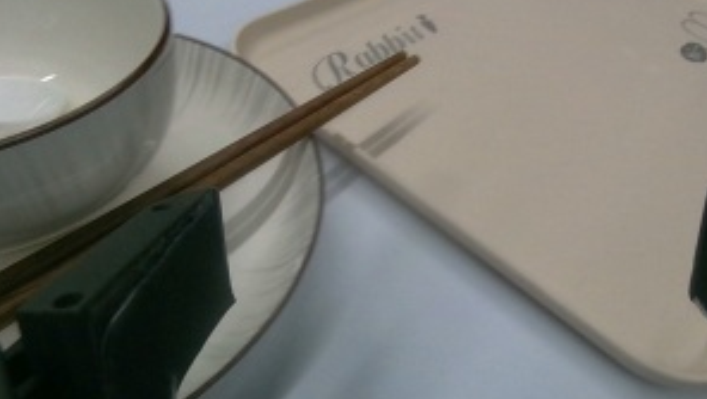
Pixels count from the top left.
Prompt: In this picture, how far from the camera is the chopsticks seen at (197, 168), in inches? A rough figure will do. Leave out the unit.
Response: 7

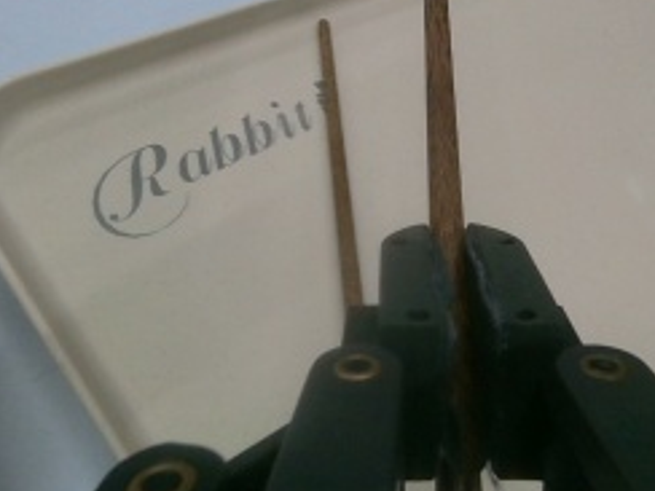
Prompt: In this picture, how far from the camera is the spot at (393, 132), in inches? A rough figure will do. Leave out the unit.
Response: 9

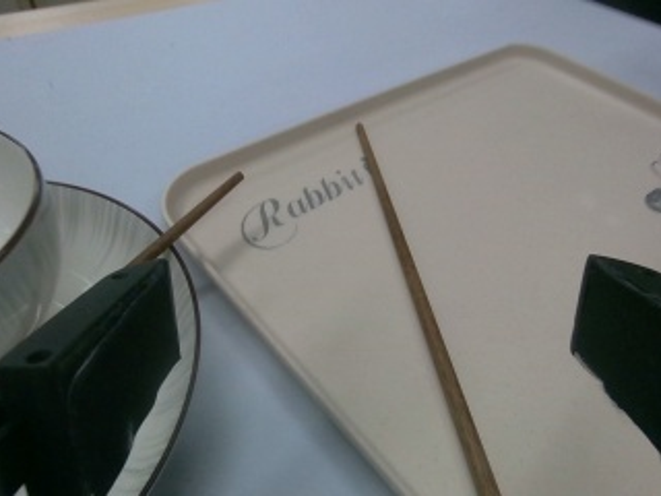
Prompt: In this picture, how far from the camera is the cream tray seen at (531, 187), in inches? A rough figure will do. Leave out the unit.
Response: 11

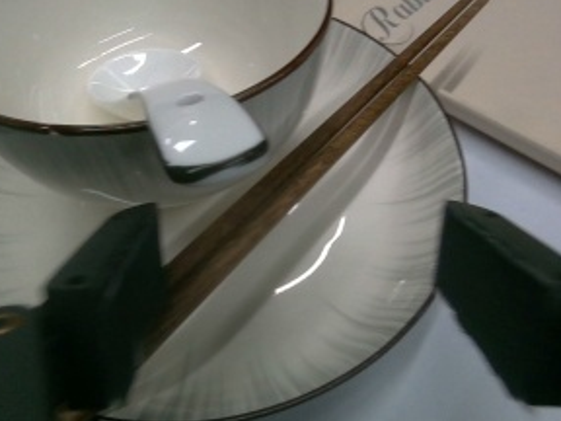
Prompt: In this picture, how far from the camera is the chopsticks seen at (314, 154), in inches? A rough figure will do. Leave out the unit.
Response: 5

